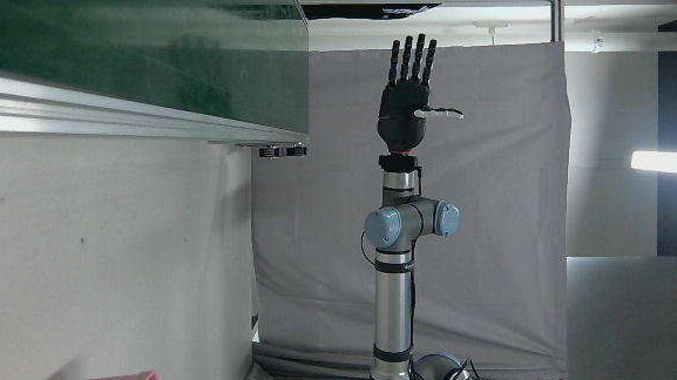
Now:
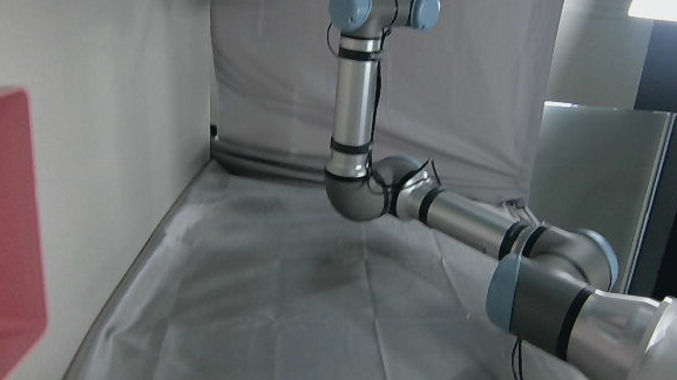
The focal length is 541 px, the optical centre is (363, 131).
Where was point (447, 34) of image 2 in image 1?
[466, 223]
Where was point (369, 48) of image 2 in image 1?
[402, 260]
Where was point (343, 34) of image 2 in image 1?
[378, 250]
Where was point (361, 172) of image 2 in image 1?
[405, 379]
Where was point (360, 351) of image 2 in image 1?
out of view
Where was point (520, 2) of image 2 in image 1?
[528, 189]
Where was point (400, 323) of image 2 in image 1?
out of view
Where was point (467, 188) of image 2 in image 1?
[506, 372]
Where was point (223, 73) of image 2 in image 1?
[263, 276]
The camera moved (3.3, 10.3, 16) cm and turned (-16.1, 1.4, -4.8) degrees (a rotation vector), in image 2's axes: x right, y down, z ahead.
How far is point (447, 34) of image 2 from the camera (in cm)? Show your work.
In image 1: (466, 223)
Lens distortion: small
With the camera's turn undone = (466, 223) rotated by (16.1, -1.4, 4.8) degrees = (450, 78)
Shift in y = 78 - 34 = 44 px
Pixels from centre = 78 - 131 = -53 px
Depth = (focal length * move down - pixels from centre * move ahead) / shift = (541 * 10.3 - (-53) * 16) / 44 = (5572.3 - (-848)) / 44 = 6420.3 / 44 = 145.9 cm
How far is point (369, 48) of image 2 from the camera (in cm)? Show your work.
In image 1: (402, 260)
Lens distortion: small
With the camera's turn undone = (402, 260) rotated by (16.1, -1.4, 4.8) degrees = (383, 108)
Shift in y = 108 - 48 = 60 px
Pixels from centre = 108 - 131 = -23 px
Depth = (focal length * move down - pixels from centre * move ahead) / shift = (541 * 10.3 - (-23) * 16) / 60 = (5572.3 - (-368)) / 60 = 5940.3 / 60 = 99.0 cm
